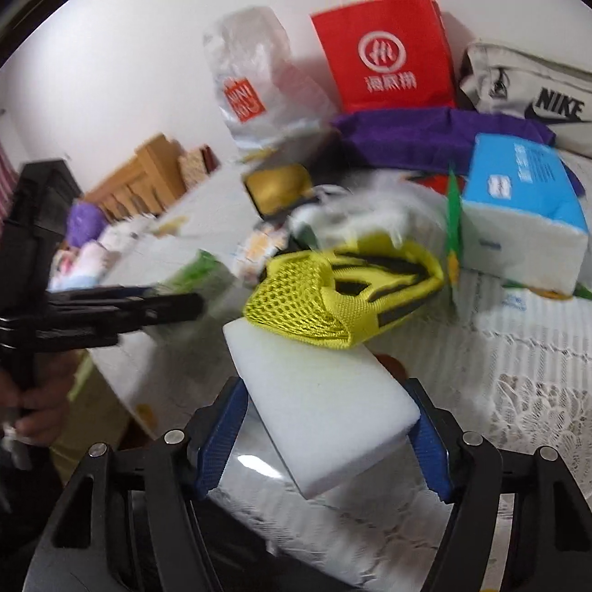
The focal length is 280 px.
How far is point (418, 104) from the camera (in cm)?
39.5
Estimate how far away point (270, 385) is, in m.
0.096
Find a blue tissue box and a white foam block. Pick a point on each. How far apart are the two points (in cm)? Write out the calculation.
Blue tissue box: pixel (523, 214), depth ~ 12.5 cm
White foam block: pixel (318, 405), depth ~ 9.0 cm
Gap in the image plane ~ 14.6 cm
Depth gap = 12.5 - 9.0 = 3.5 cm
Distance = sqrt(gap in the image plane**2 + depth gap**2) = sqrt(14.6**2 + 3.5**2) = 15.0 cm
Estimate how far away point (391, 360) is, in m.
0.155
